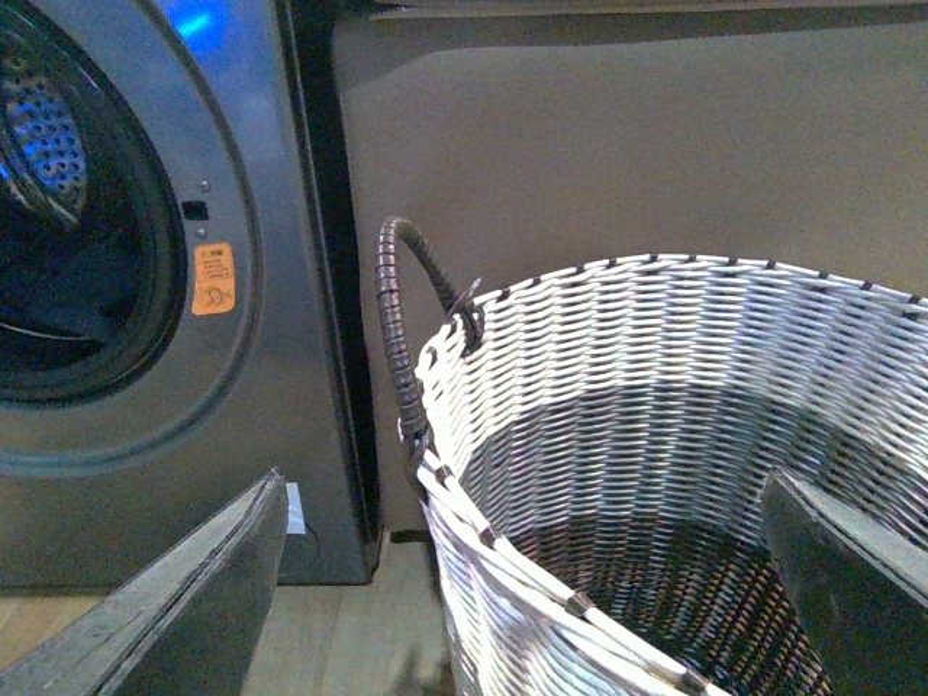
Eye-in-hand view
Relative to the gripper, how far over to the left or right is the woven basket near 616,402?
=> 4.1 inches to the right
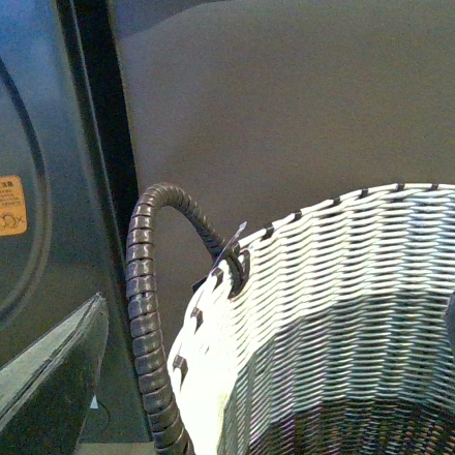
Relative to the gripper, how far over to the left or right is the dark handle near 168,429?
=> 1.3 inches to the left
